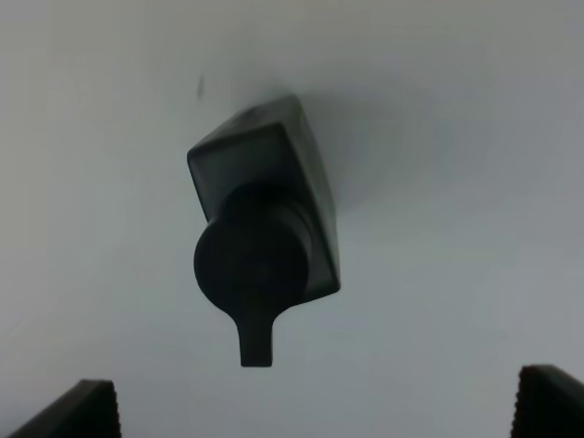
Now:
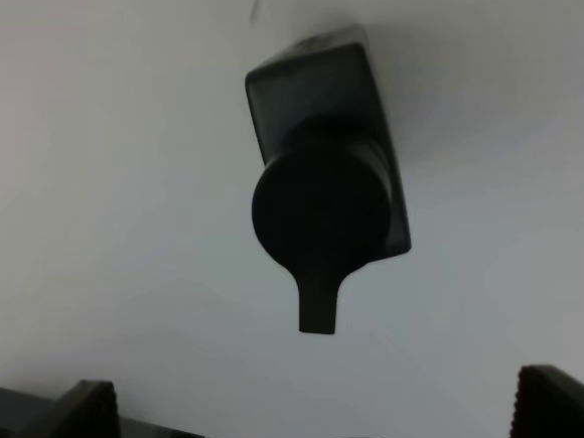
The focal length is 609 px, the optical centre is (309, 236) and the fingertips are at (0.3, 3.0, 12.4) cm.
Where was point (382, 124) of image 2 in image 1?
[305, 187]
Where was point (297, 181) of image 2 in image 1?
[229, 242]
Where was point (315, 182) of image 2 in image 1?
[244, 242]
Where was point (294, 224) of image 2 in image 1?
[230, 276]
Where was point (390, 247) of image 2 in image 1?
[311, 292]
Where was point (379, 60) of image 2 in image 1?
[314, 123]
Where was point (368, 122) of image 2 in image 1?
[292, 186]
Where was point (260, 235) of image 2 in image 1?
[202, 287]
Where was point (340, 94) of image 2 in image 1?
[267, 164]
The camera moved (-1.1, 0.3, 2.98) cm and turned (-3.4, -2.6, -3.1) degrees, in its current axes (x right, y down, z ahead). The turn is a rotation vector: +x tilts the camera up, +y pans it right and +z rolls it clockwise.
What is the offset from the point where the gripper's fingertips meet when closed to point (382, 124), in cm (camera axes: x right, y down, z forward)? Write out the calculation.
Same point in image 1: (305, 187)
Lens distortion: small
With the camera's turn undone = (305, 187) rotated by (3.4, 2.6, 3.1) degrees = (336, 151)
Parallax in x = 336 − 382 = -46 px
Pixels from centre = 336 − 309 = 27 px
Depth = (focal length × move right − pixels from centre × move ahead) ÷ parallax = (609 × (-1.1) − 27 × 2.98) ÷ (-46) = (-669.9 − 80.46) ÷ (-46) = -750.36 ÷ (-46) = 16.3 cm
Right of the camera = (x − centre x) × depth ÷ focal length = (382 − 309) × 16.3 ÷ 609 = 2.0 cm
Down from the camera = (y − centre y) × depth ÷ focal length = (124 − 236) × 16.3 ÷ 609 = -3.0 cm
Offset = (right, down, depth) − fingertips = (2.0, -3.0, 16.3) − (0.3, 3.0, 12.4) = (1.7, -6.0, 3.9) cm
Would closing now pinch that exact spot? no
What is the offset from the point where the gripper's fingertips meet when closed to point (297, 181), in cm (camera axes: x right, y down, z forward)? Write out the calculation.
Same point in image 1: (229, 242)
Lens distortion: small
With the camera's turn undone = (229, 242) rotated by (3.4, 2.6, 3.1) degrees = (258, 202)
Parallax in x = 258 − 297 = -39 px
Pixels from centre = 258 − 309 = -51 px
Depth = (focal length × move right − pixels from centre × move ahead) ÷ parallax = (609 × (-1.1) − (-51) × 2.98) ÷ (-39) = (-669.9 − (-151.98)) ÷ (-39) = -517.92 ÷ (-39) = 13.3 cm
Right of the camera = (x − centre x) × depth ÷ focal length = (297 − 309) × 13.3 ÷ 609 = -0.3 cm
Down from the camera = (y − centre y) × depth ÷ focal length = (181 − 236) × 13.3 ÷ 609 = -1.2 cm
Offset = (right, down, depth) − fingertips = (-0.3, -1.2, 13.3) − (0.3, 3.0, 12.4) = (-0.6, -4.2, 0.9) cm
Would closing now pinch that exact spot? no
